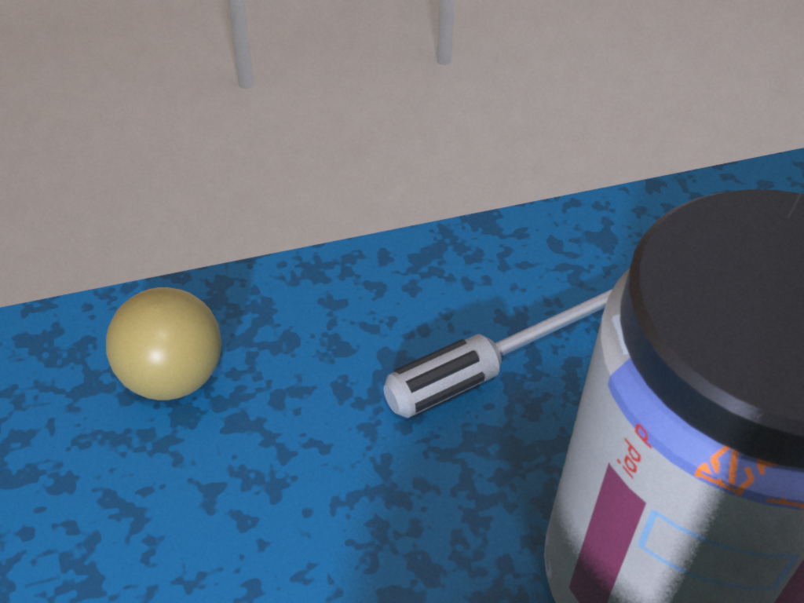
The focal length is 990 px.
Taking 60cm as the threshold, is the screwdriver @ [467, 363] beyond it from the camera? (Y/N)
N
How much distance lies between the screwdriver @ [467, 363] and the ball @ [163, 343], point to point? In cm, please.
Around 10.5cm
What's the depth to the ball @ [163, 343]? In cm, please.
Around 33.2cm
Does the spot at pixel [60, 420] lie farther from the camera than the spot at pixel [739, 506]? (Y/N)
Y
